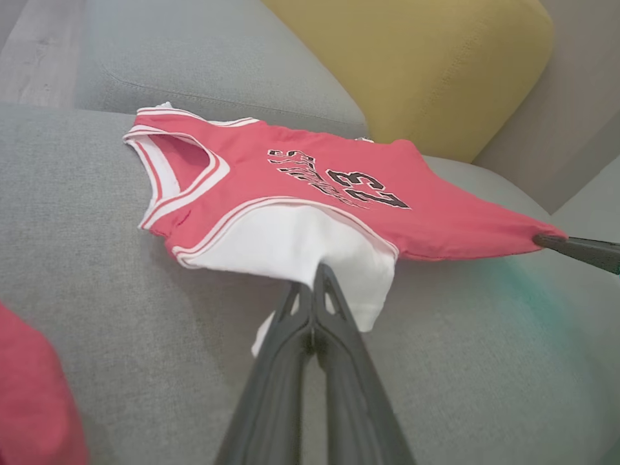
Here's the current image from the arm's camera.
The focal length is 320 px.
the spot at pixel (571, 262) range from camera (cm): 49.8
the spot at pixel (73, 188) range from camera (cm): 24.2
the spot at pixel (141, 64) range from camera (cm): 49.4
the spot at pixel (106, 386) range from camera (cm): 16.1
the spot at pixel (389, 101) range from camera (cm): 73.8
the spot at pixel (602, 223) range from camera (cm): 84.6
